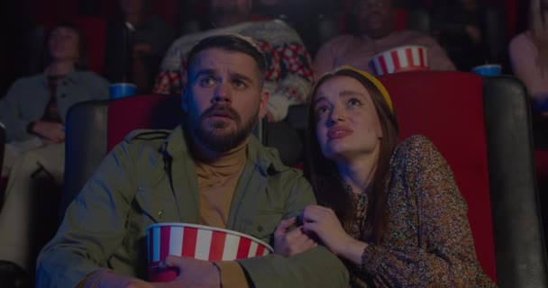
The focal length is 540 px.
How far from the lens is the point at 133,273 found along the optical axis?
115 centimetres

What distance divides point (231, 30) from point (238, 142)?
121 cm

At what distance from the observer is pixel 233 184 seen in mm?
1285

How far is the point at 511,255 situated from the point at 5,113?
91.4 inches

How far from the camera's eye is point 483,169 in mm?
1295

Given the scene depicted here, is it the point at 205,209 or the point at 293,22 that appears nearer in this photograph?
the point at 205,209

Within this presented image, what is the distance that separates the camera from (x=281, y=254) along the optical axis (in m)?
1.07

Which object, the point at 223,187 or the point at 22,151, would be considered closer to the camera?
the point at 223,187

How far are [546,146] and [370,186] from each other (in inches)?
38.9

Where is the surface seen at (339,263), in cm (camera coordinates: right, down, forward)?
(13, 24, 107)

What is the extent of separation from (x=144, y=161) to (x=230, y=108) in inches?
9.1

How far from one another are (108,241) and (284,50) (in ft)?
4.42

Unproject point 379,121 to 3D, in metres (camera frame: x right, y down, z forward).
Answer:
(0.25, -0.06, 1.31)

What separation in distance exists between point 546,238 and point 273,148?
0.97 metres

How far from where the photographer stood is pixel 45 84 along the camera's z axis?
8.68 ft

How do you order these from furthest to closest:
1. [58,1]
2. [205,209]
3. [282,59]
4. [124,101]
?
[58,1], [282,59], [124,101], [205,209]

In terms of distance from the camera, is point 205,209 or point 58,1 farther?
point 58,1

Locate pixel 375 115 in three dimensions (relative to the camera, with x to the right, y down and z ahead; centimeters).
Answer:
(25, -7, 130)

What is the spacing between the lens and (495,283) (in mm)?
1138

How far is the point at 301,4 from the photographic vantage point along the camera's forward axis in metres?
2.86

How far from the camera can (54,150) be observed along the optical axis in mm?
2021

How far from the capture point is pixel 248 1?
2520 mm

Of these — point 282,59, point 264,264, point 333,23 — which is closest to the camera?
point 264,264
